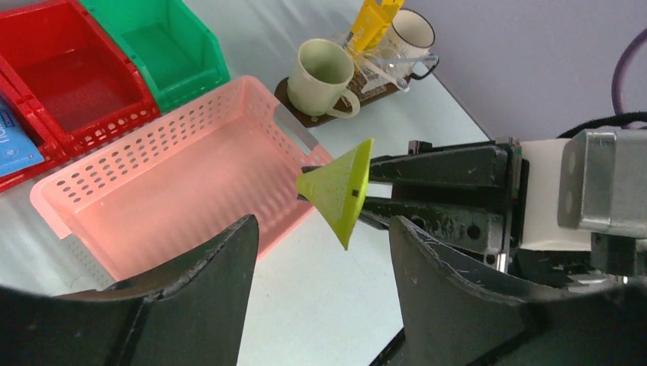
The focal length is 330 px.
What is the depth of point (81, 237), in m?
0.341
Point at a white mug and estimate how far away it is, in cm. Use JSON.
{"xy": [324, 69], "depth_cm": 52.8}
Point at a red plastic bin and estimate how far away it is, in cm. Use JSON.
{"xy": [72, 75], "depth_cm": 46.9}
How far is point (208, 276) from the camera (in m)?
0.089
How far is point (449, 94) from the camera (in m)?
0.719
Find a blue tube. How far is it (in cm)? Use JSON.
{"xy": [20, 155], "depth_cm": 36.3}
